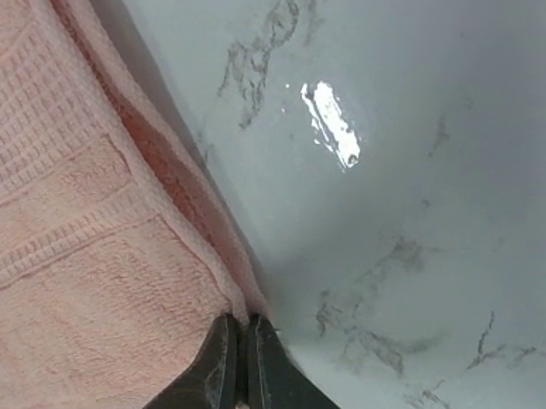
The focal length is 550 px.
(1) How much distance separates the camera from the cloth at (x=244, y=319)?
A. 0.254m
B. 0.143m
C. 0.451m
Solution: B.
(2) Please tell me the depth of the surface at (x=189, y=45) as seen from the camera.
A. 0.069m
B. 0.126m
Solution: B.
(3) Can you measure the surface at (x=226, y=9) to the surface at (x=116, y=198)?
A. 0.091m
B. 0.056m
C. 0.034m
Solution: B.
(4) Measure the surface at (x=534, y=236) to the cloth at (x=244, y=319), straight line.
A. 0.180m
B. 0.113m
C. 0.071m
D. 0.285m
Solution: C.
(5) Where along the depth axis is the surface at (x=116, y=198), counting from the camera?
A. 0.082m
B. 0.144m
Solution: B.
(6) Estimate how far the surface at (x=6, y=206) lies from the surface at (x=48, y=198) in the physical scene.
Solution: 0.018m
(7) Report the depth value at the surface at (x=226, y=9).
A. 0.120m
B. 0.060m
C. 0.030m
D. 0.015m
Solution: A.
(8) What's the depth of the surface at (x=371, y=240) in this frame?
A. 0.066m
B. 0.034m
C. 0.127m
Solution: C.
